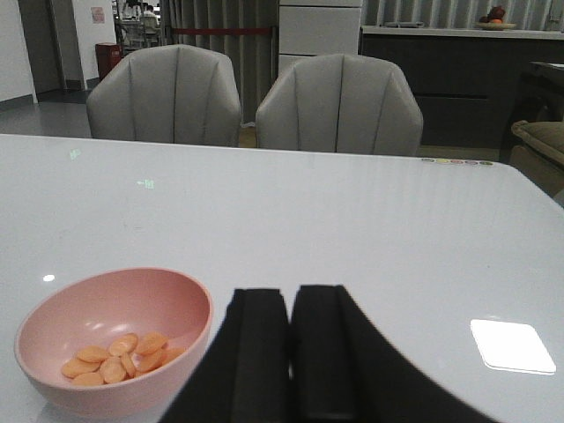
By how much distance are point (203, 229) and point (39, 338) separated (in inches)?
10.48

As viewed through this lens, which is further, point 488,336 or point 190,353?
point 488,336

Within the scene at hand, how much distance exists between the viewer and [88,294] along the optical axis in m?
0.37

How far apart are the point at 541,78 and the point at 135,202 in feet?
6.16

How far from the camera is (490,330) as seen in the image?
0.41m

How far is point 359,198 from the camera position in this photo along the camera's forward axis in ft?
2.26

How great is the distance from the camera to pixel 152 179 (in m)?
0.74

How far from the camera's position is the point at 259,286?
0.46 m

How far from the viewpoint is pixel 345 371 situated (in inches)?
3.34

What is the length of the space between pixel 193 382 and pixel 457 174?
2.650 feet

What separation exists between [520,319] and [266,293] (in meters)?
0.40

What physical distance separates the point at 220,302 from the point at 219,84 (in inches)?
40.44

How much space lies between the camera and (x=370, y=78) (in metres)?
1.29

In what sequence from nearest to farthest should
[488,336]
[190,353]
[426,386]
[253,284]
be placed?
[426,386], [190,353], [488,336], [253,284]

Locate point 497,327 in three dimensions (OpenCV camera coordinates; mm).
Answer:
(204, 118, 410)

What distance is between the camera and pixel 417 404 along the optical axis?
6.8cm

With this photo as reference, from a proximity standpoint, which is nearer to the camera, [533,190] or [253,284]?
[253,284]

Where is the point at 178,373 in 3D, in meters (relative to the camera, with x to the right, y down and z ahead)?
(-0.068, 0.116, 0.294)

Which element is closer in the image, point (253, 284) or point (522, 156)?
point (253, 284)

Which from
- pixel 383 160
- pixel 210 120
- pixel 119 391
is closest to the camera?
pixel 119 391

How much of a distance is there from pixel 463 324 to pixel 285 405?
1.274 ft

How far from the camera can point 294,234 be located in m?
0.57

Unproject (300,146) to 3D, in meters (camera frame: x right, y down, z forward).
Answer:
(0.064, -0.169, 1.344)
